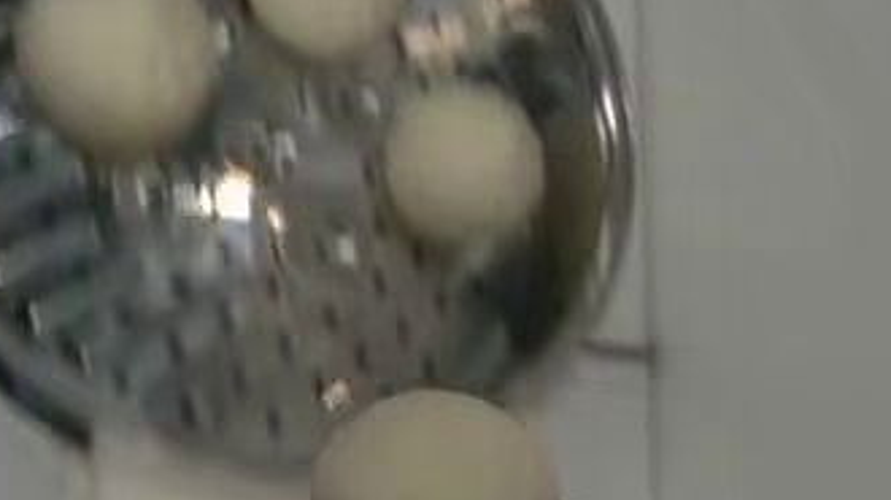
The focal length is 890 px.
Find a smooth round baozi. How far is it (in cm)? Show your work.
Location: (112, 28)
Opposite edges: (17, 58), (217, 58)
Size in the image = 217 - 17 = 200 px
Physical size ~ 7.6 cm
Distance = focal length * physical size / size in the image = 890 * 7.6 / 200 = 33.8 cm
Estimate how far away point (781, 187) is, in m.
0.568
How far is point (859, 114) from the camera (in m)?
0.526
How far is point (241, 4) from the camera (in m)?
0.397
